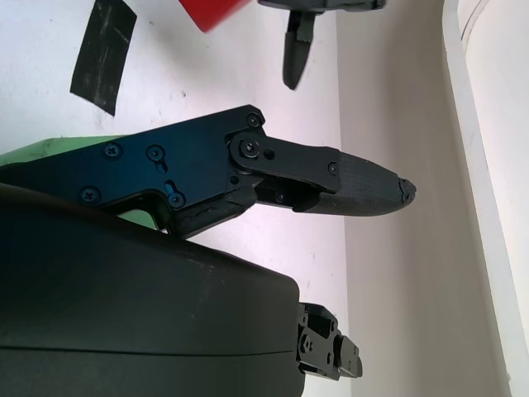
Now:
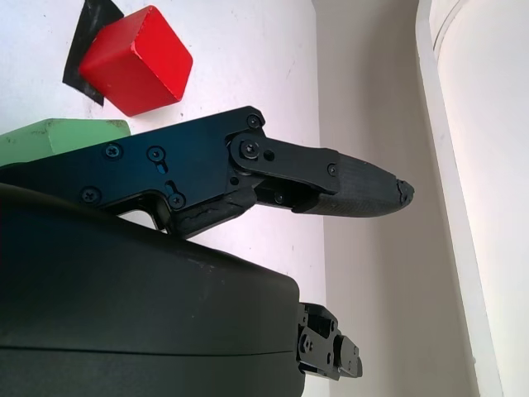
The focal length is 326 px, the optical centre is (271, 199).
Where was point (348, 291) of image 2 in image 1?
[370, 298]
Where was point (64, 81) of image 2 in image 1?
[71, 91]
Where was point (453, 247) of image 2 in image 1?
[484, 254]
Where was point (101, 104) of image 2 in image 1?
[112, 114]
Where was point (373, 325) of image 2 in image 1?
[396, 334]
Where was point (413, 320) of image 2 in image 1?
[440, 330]
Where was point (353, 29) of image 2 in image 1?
[374, 23]
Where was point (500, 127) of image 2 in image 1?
out of view
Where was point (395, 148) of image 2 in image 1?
[419, 148]
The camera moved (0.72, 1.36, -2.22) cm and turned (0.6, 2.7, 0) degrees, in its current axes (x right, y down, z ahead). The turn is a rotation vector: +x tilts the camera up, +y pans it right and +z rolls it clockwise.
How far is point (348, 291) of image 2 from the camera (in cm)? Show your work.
In image 1: (370, 298)
Lens distortion: small
With the camera's turn undone = (370, 298) rotated by (-0.6, -2.7, 0) degrees = (354, 300)
Parallax in y = 300 - 291 = 9 px, too small to triangulate
Estimated depth ~ 69.3 cm
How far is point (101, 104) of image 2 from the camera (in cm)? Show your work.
In image 1: (112, 114)
Lens distortion: small
With the camera's turn undone = (112, 114) rotated by (-0.6, -2.7, 0) degrees = (93, 116)
Parallax in y = 116 - 104 = 12 px
Pixels from centre = 116 - 199 = -83 px
Depth = (focal length * move down - pixels from centre * move ahead) / parallax = (326 * 1.36 - (-83) * (-2.22)) / 12 = (443.36 - 184.26) / 12 = 259.1 / 12 = 21.6 cm
